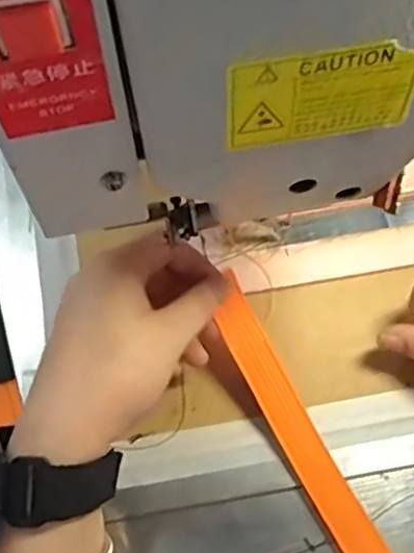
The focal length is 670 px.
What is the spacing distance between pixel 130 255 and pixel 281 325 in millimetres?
105

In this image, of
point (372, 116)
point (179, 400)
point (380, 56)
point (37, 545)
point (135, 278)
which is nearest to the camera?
point (380, 56)

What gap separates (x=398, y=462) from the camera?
0.346 m

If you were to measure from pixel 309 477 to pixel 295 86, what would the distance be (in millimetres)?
209

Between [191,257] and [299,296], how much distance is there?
2.86 inches

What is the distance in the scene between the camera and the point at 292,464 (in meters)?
0.340

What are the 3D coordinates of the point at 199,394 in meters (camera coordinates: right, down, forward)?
(-0.004, 0.064, 0.362)

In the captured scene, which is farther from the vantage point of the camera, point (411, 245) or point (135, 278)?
point (411, 245)

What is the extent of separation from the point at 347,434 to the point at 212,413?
0.072 metres

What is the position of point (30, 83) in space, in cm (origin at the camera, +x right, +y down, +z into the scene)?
(-4.9, -5.4, 18.9)

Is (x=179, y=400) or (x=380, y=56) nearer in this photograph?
(x=380, y=56)

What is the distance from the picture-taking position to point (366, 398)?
0.359 meters

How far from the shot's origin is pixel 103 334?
0.966 ft

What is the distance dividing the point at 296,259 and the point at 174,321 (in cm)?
10.4

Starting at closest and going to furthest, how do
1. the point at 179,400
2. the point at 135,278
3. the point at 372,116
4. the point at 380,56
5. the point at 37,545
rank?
the point at 380,56 < the point at 372,116 < the point at 37,545 < the point at 135,278 < the point at 179,400

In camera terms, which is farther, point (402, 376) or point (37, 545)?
point (402, 376)

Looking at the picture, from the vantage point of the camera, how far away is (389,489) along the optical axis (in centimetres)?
34.3

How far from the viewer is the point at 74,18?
0.567 feet

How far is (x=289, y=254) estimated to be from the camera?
390mm

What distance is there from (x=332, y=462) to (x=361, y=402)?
0.123 feet

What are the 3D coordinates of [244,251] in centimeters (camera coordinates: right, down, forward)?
(2.2, -1.4, 39.1)

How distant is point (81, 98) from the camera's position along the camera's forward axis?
0.658 feet

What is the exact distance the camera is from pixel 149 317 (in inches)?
12.15
